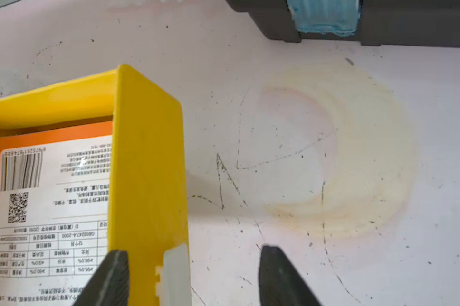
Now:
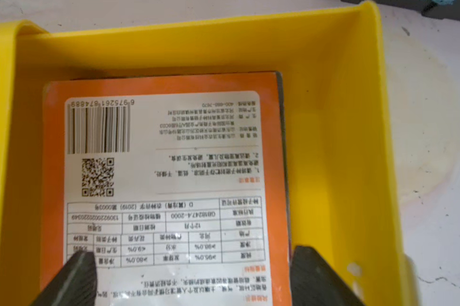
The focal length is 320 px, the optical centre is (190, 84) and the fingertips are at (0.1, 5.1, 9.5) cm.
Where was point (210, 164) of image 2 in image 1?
[92, 193]
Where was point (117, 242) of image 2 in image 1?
[25, 257]
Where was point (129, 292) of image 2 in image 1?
[31, 297]
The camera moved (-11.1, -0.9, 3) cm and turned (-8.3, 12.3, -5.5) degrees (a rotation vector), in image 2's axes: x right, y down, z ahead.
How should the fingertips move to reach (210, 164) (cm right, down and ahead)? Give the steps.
In image 1: (92, 193)
Lens distortion: small
Corrected for the turn = (92, 193) rotated by (8.3, -12.3, 5.5) degrees = (7, 137)
Shift in x = 7 - 210 = -203 px
Pixels from centre = 7 - 190 = -183 px
Depth = (focal length × move right - pixels from centre × move ahead) / shift = (320 × (-11.1) - (-183) × 3) / (-203) = (-3552 - (-549)) / (-203) = -3003 / (-203) = 14.8 cm
Right of the camera ≈ 0.9 cm
Down from the camera ≈ 3.5 cm
Offset = (right, down, depth) - fingertips = (0.9, 3.5, 14.8) - (0.1, 5.1, 9.5) = (0.8, -1.6, 5.3) cm
If I closed now, would that point be between the fingertips? no
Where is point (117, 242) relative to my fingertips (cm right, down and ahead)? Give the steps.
In image 1: (25, 257)
Lens distortion: small
Corrected for the turn = (25, 257) rotated by (8.3, -12.3, 5.5) degrees = (-75, 201)
Shift in x = -75 - 117 = -192 px
Pixels from centre = -75 - 190 = -265 px
Depth = (focal length × move right - pixels from centre × move ahead) / shift = (320 × (-11.1) - (-265) × 3) / (-192) = (-3552 - (-795)) / (-192) = -2757 / (-192) = 14.4 cm
Right of the camera ≈ -3.3 cm
Down from the camera ≈ 6.7 cm
Offset = (right, down, depth) - fingertips = (-3.3, 6.7, 14.4) - (0.1, 5.1, 9.5) = (-3.4, 1.6, 4.9) cm
If I closed now, would that point be between the fingertips? no
